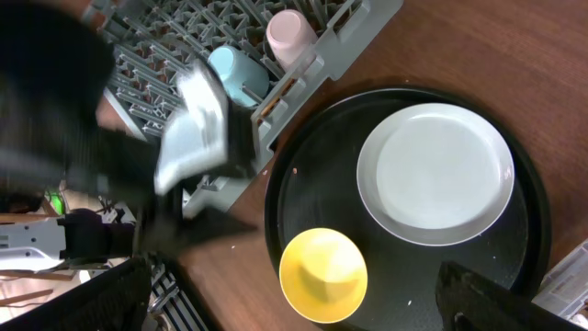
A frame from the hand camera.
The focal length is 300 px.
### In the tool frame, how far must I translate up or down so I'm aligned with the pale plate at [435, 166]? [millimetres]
The up/down offset of the pale plate at [435, 166] from the tool axis, in the tool frame, is 98 mm down.

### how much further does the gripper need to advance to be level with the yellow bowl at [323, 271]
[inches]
The gripper's remaining advance to be level with the yellow bowl at [323, 271] is 10.2 in.

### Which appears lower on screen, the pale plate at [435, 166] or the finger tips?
The finger tips are lower in the picture.

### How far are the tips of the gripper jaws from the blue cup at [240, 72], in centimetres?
The gap from the gripper tips to the blue cup at [240, 72] is around 38.7 cm.

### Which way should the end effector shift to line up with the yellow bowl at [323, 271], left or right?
To bring the tool in line with the yellow bowl at [323, 271], nudge it right.

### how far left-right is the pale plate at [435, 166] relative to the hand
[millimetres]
Relative to the jaws, the side-to-side position of the pale plate at [435, 166] is 194 mm to the right.

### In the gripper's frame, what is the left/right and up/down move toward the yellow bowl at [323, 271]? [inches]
To line the gripper up with the yellow bowl at [323, 271] in its own frame, it should move 1.8 in to the right and 9.8 in down.

